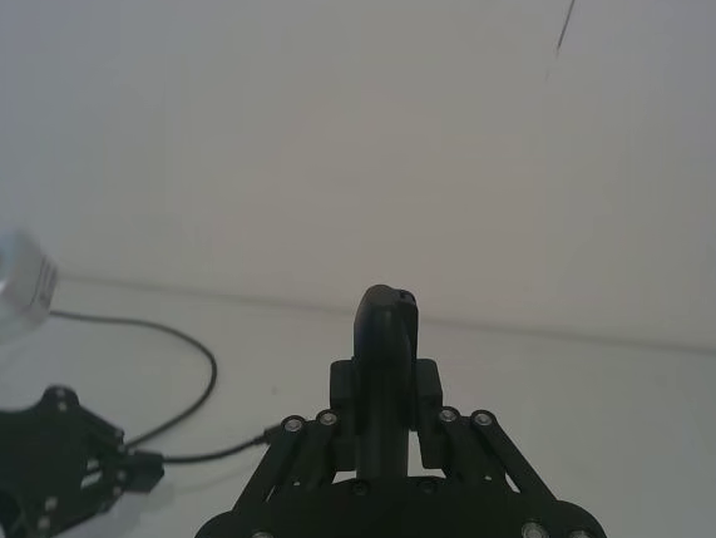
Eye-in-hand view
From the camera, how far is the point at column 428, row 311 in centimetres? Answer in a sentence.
The range from the camera to the point at column 428, row 311 is 59.8 cm.
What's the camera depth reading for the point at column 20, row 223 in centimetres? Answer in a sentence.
From where the picture was taken, the point at column 20, row 223 is about 61.7 cm away.
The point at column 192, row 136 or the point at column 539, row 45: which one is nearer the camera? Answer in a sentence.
In the depth comparison of the point at column 192, row 136 and the point at column 539, row 45, the closer one is the point at column 539, row 45.
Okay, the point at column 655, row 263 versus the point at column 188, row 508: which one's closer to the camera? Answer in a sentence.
In the depth comparison of the point at column 655, row 263 and the point at column 188, row 508, the closer one is the point at column 188, row 508.
